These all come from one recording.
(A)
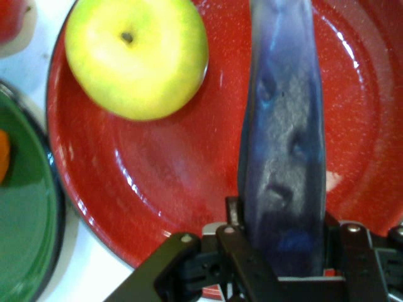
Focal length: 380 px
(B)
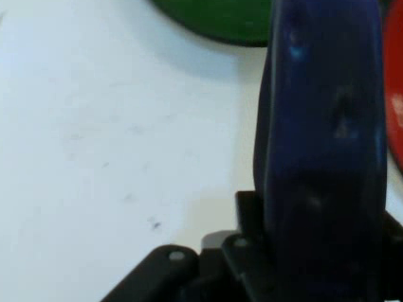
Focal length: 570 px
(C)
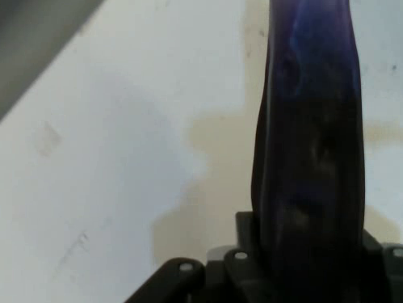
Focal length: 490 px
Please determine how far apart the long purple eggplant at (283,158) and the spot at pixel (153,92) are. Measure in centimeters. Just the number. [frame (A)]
9.6

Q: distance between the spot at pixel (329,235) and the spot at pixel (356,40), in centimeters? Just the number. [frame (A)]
16.0

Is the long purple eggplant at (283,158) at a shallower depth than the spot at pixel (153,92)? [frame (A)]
Yes.

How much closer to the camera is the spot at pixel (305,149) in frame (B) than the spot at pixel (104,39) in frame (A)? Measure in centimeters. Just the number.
7.3

